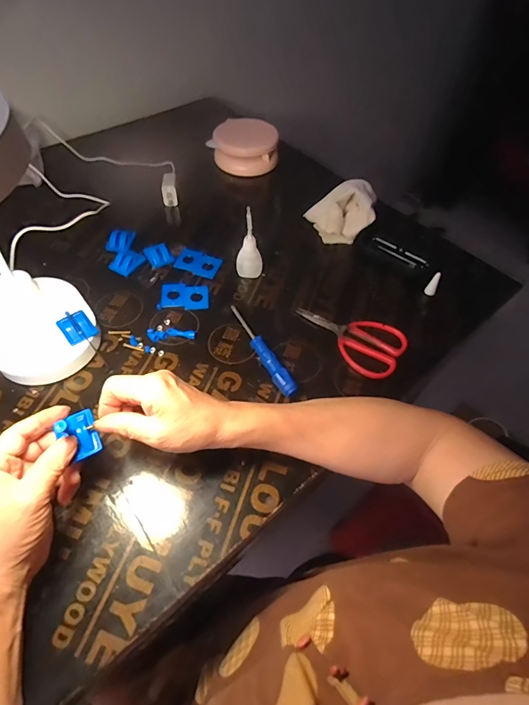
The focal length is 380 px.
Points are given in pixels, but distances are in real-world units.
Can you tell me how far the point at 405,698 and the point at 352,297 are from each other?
421 mm

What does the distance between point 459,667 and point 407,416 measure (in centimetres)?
20.0

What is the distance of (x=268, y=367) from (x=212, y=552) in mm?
202

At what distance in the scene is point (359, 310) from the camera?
0.515 meters

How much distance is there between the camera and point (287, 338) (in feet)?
1.603

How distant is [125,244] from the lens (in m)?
0.567

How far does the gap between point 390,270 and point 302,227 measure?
0.525ft

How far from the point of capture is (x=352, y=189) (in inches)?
21.23

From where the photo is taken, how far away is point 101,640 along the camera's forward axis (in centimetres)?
30.2

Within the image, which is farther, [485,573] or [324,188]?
[324,188]

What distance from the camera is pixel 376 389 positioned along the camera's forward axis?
459 mm

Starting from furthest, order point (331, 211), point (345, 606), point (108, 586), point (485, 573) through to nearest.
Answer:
point (331, 211)
point (108, 586)
point (345, 606)
point (485, 573)

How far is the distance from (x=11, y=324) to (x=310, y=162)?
1.958ft

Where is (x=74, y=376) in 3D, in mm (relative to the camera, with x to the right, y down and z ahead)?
(-224, 28, 443)

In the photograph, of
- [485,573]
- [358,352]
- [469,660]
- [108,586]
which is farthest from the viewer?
[358,352]

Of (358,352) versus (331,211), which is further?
(331,211)

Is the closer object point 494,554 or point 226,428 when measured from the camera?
point 494,554

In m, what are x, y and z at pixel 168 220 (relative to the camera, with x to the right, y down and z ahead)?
(-0.163, -0.225, 0.642)

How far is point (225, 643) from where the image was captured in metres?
0.421

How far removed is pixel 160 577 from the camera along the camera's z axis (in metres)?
0.330

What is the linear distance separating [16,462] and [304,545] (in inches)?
38.91

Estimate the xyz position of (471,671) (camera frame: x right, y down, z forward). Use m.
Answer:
(0.107, 0.164, 0.195)

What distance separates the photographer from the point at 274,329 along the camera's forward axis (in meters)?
0.498
